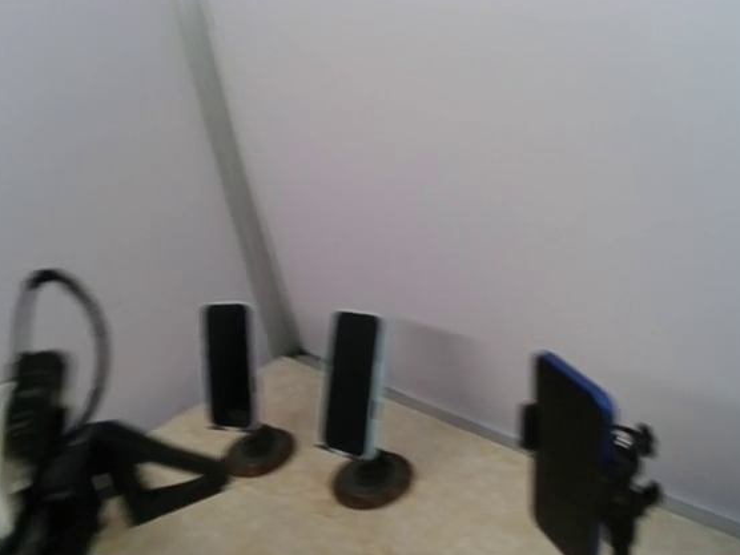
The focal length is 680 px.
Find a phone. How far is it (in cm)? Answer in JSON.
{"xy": [357, 346], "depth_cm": 69.4}
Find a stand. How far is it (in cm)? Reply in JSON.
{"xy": [366, 485], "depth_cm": 73.3}
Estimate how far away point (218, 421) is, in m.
0.80
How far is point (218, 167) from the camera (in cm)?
98.3
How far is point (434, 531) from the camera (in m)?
0.66
